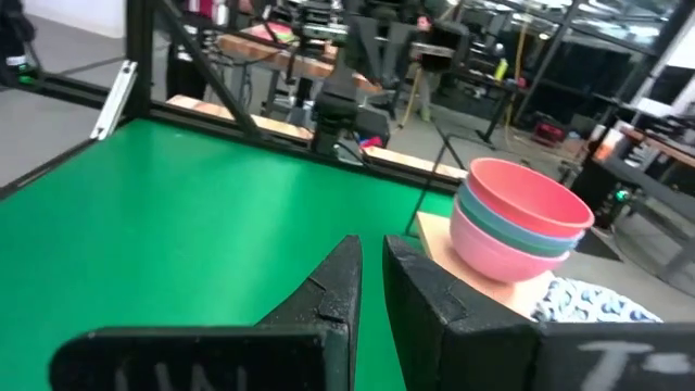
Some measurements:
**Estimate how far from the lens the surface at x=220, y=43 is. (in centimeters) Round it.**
The surface at x=220, y=43 sits about 175 cm away.

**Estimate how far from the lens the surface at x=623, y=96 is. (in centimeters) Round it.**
The surface at x=623, y=96 sits about 448 cm away.

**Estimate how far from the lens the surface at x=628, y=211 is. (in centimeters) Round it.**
The surface at x=628, y=211 sits about 324 cm away.

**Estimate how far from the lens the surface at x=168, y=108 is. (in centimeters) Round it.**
The surface at x=168, y=108 sits about 72 cm away.

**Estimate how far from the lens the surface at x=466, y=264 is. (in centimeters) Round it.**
The surface at x=466, y=264 sits about 46 cm away.

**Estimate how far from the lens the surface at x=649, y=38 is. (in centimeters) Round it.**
The surface at x=649, y=38 sits about 424 cm away.

